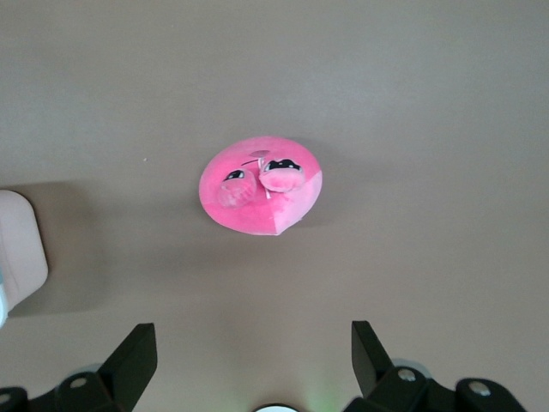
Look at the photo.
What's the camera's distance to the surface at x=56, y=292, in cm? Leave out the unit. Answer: 64.0
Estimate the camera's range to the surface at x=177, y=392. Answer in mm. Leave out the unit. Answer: 679
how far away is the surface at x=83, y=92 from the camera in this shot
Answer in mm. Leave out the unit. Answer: 560
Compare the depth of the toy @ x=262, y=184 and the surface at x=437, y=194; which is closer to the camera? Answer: toy @ x=262, y=184
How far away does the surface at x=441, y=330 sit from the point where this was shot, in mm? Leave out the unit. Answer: 629
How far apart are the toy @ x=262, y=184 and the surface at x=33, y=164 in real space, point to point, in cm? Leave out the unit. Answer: 45.1
